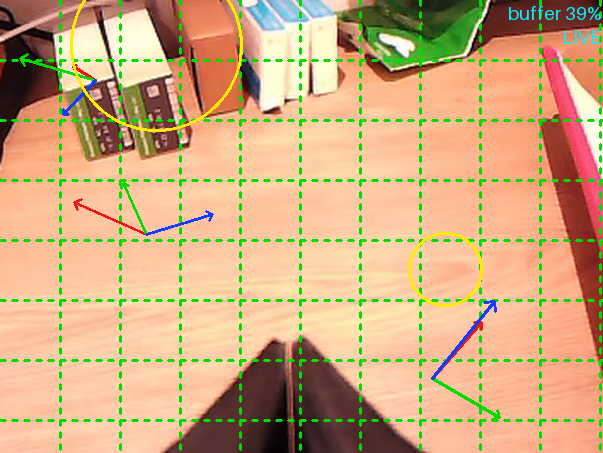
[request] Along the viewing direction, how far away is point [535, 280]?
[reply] roughly 12.9 inches
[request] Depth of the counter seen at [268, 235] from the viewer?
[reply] roughly 14.9 inches
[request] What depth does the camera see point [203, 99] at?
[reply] roughly 19.4 inches
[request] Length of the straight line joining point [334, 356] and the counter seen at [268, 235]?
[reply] roughly 3.6 inches
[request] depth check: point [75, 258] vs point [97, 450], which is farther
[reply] point [75, 258]
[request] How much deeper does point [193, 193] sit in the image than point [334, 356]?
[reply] roughly 4.6 inches
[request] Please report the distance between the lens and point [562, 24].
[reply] roughly 21.1 inches
